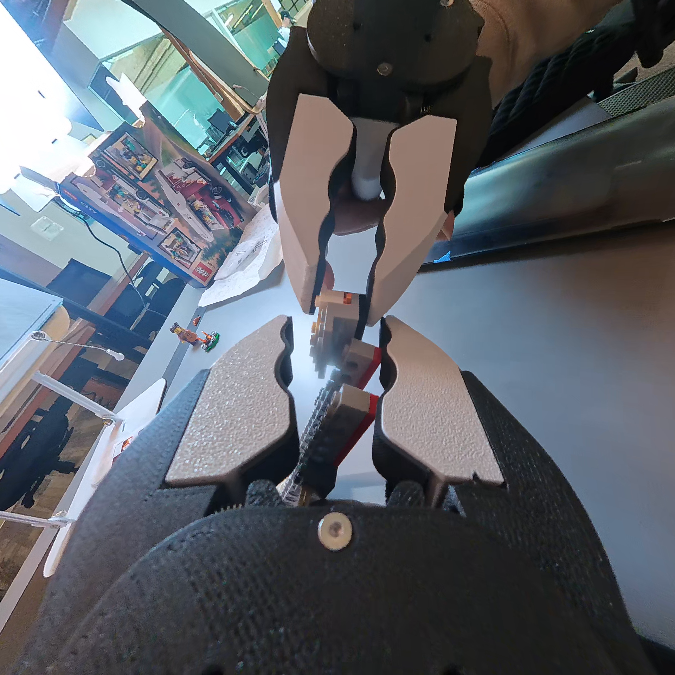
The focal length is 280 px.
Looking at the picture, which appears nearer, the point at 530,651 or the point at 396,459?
the point at 530,651

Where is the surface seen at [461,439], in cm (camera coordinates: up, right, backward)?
(-2.6, 3.1, -7.1)

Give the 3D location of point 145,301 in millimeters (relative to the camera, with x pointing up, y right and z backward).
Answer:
(264, -1419, -2095)

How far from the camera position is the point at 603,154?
186mm

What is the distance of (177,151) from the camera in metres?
0.546

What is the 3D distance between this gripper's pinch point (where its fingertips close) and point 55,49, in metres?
7.208

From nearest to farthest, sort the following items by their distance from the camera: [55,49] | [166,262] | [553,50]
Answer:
1. [553,50]
2. [166,262]
3. [55,49]

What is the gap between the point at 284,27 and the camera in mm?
4997

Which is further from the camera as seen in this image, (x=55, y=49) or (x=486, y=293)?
(x=55, y=49)

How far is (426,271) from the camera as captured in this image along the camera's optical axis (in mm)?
245

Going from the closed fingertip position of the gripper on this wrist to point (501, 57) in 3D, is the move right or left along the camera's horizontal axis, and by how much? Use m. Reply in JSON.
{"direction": "right", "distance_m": 0.111}

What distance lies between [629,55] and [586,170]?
156 mm

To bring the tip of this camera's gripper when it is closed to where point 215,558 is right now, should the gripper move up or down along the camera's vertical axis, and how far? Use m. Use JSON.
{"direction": "down", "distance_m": 0.045}

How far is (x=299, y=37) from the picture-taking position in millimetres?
122

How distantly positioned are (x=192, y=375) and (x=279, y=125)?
37.5 centimetres

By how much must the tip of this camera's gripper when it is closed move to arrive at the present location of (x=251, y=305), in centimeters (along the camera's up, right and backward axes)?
(3.9, -12.6, -27.5)

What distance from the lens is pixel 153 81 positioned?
189.27 inches

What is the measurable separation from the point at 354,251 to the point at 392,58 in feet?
0.704

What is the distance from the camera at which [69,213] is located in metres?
4.065

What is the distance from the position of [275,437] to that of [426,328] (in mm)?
168

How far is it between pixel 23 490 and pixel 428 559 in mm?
2215

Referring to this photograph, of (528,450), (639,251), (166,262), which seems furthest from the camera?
(166,262)

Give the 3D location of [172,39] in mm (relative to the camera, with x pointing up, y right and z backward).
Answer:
(3997, -2207, -3794)

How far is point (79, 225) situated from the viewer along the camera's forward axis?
13.650 ft

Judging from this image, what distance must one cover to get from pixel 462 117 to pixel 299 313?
0.789 ft

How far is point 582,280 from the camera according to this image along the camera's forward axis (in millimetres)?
166

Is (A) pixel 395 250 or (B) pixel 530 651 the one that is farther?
(A) pixel 395 250
